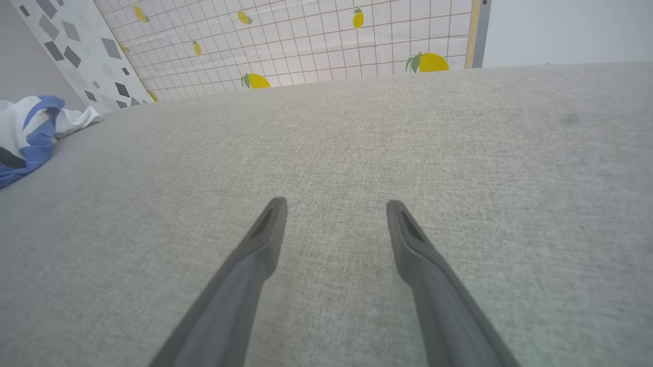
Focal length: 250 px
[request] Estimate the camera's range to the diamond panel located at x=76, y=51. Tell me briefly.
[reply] I'd say 40.6 inches.
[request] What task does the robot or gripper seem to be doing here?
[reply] The gripper is open over an empty stretch of surface, possibly to handle the crumpled cloth nearby, but the exact task isn't clear.
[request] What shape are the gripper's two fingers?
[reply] They are long and narrow, tapering towards rounded tips.
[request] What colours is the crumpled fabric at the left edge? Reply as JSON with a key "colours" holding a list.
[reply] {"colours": ["white", "blue", "black"]}
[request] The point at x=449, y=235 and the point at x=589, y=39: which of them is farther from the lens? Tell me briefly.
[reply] The point at x=589, y=39, I'd say.
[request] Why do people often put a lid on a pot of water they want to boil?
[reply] To trap heat so it boils faster
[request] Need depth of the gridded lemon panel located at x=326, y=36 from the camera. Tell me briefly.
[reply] About 29.2 inches from the camera.
